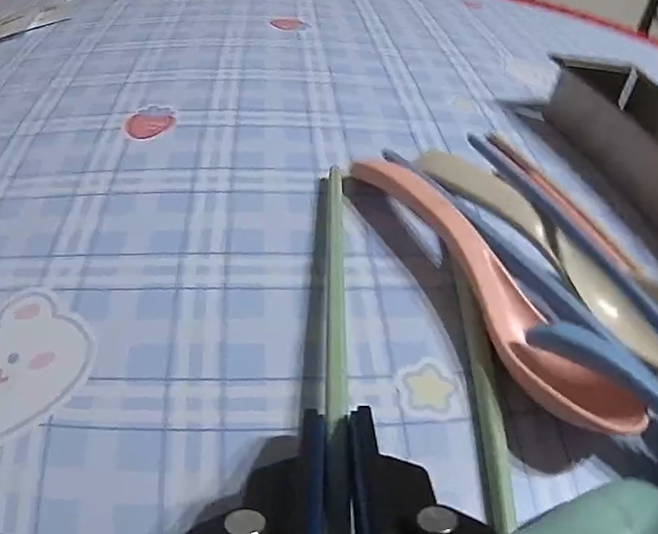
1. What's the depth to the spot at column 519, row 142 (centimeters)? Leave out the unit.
25.6
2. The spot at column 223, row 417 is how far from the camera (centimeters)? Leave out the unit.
13.2
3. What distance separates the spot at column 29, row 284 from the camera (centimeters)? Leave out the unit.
15.4
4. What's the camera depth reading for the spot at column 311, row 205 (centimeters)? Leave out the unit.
19.7
